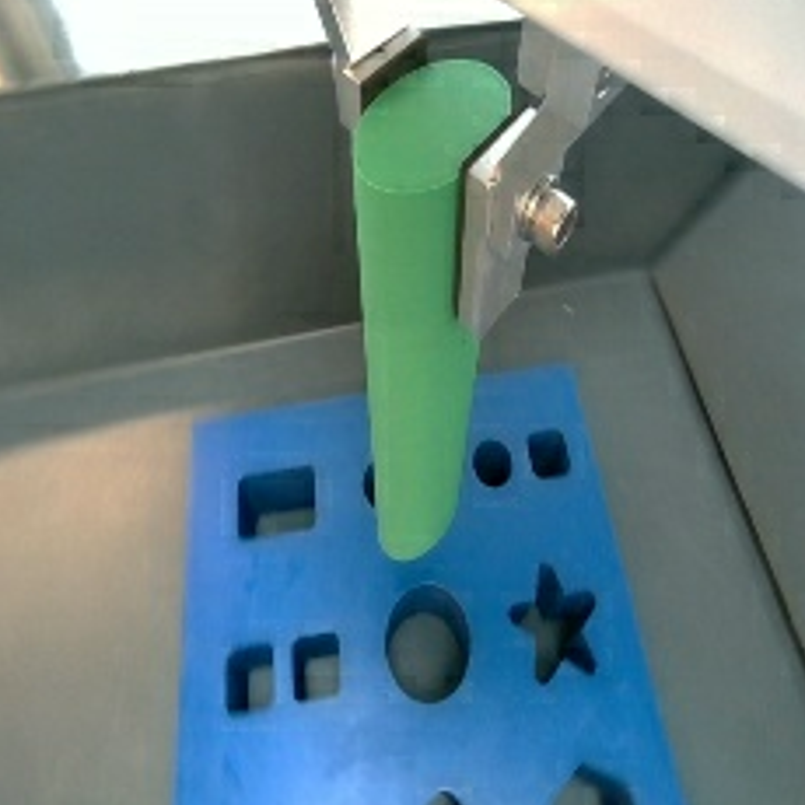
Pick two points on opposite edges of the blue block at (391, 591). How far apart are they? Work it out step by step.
Physical size ≈ 23.0 cm
Endpoints: (187, 591), (628, 591)
Size in the image = 628 − 187 = 441 px
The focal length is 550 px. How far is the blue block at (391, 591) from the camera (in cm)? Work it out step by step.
Distance from the camera = focal length × physical size ÷ size in the image = 550 × 23.0 ÷ 441 = 28.7 cm
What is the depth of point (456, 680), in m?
0.305
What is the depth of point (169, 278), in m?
0.361
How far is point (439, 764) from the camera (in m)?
0.252
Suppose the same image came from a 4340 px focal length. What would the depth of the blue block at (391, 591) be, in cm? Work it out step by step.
Distance from the camera = focal length × physical size ÷ size in the image = 4340 × 23.0 ÷ 441 = 226.3 cm
